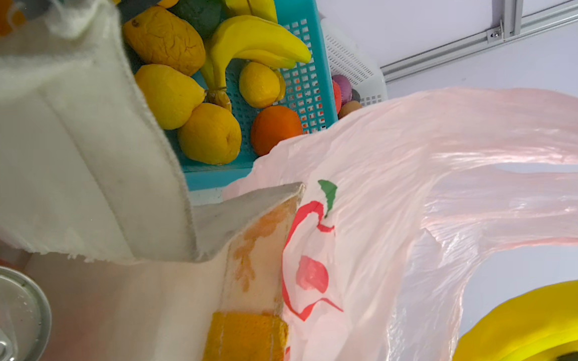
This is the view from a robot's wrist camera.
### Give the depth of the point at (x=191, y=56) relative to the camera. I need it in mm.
The range from the camera to the point at (x=191, y=56) is 375 mm.

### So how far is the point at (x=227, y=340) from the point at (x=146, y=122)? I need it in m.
Going straight from the point at (x=227, y=340) to the point at (x=146, y=122) covers 0.108 m.

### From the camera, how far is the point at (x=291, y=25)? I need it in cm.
The estimated depth of the point at (x=291, y=25) from the camera is 53.5 cm.

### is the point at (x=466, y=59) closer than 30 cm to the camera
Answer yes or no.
no

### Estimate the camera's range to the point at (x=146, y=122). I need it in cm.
Looking through the camera, the point at (x=146, y=122) is about 9.7 cm away.

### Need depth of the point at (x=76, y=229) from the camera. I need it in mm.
The z-distance from the camera to the point at (x=76, y=229) is 140 mm.

